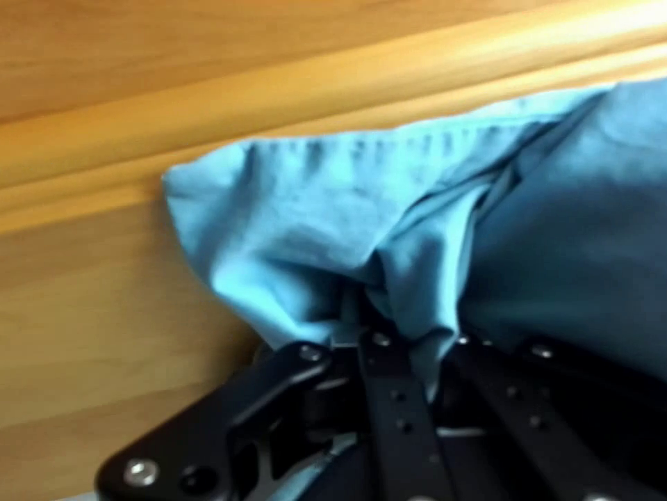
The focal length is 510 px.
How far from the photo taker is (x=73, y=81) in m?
0.14

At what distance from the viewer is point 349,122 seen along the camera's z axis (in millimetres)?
126

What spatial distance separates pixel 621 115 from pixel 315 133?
0.07m

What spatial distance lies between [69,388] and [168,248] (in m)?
0.08

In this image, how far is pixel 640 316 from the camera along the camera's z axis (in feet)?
0.37

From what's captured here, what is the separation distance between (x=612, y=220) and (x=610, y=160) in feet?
0.04

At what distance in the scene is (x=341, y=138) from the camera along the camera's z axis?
12.0 centimetres

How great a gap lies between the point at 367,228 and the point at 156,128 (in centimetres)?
5.6

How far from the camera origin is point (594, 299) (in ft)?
0.39

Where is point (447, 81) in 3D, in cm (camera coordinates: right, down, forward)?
(2.8, -4.1, 12.6)

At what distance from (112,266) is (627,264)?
12.8 cm

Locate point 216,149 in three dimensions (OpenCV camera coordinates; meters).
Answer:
(-0.029, -0.025, 0.124)

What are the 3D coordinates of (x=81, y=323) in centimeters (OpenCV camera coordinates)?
(-7.9, 2.3, 15.4)

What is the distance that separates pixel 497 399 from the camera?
98 mm

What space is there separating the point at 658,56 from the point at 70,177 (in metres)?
0.15

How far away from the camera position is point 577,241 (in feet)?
0.40

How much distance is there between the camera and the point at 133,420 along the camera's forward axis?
0.660ft

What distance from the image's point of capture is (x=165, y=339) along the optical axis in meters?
0.17

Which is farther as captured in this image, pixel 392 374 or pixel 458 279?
pixel 458 279

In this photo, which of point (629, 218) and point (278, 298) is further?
point (278, 298)
